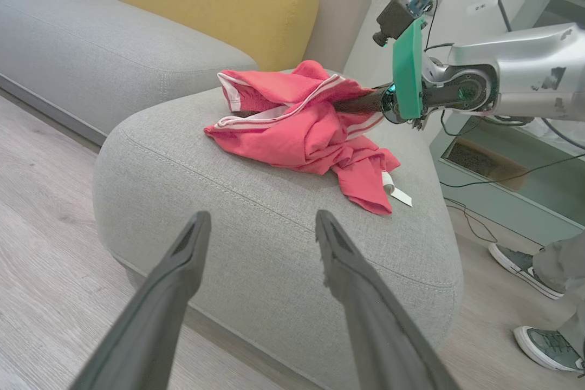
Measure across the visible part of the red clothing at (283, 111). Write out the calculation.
Physical span ≈ 28.3 cm
Opposite edges: (222, 86), (397, 159)
Span in the image = √((397 − 222)² + (159 − 86)²) = 190 px
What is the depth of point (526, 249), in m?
1.13
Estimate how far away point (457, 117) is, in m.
1.16
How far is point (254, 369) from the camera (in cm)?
47.9
